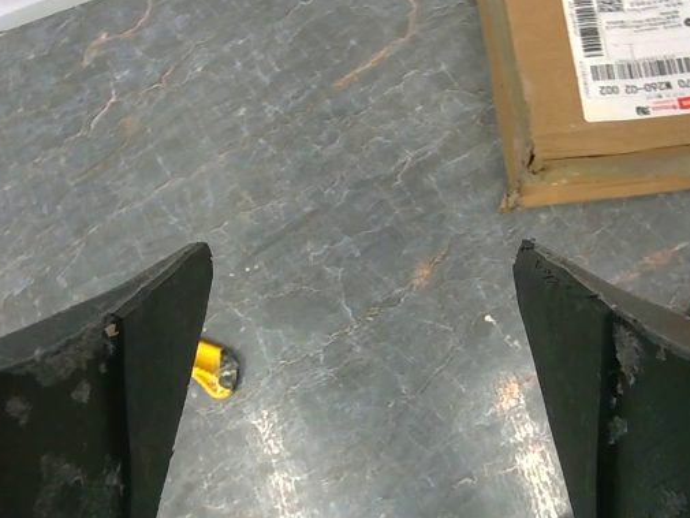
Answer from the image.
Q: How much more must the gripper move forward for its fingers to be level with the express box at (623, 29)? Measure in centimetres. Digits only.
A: 17.5
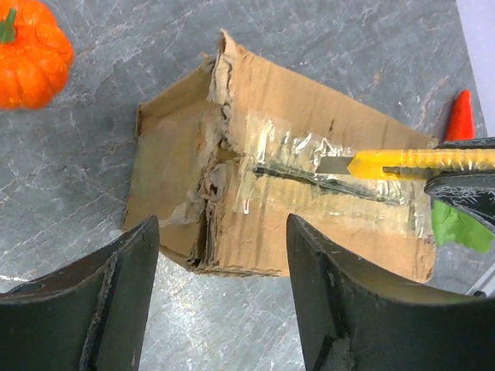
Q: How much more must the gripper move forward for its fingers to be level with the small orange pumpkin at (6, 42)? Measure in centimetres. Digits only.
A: 11.0
